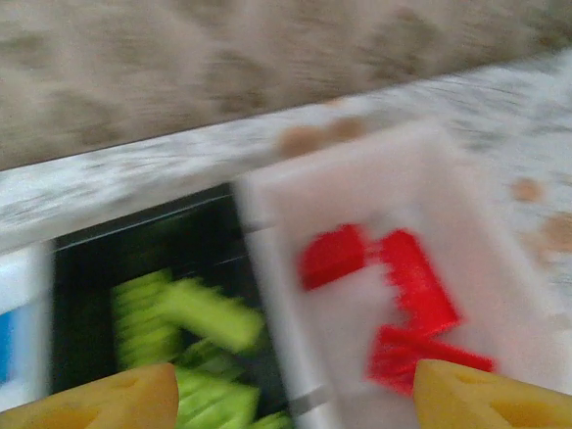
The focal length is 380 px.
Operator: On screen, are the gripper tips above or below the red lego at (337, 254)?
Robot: The gripper tips appear below the red lego at (337, 254) in the image.
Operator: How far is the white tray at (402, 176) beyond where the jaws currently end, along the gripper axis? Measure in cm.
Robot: About 16.6 cm along the axis.
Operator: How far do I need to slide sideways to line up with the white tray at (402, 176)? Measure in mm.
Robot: It's 71 mm right.
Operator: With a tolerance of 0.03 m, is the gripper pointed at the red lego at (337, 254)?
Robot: no
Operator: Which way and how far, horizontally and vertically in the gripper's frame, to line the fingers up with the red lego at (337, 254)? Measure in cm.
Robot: The alignment correction needed for the red lego at (337, 254) in the tool frame is 3.0 cm right and 4.3 cm down.
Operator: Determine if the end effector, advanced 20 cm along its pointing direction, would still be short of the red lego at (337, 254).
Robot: no
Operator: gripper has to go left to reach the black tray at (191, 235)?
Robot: yes
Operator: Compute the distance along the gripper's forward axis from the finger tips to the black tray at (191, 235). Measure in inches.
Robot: I'd say 5.7 in.
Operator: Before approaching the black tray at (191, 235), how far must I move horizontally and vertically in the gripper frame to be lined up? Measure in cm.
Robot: Move the gripper 6.1 cm left and 2.8 cm down.
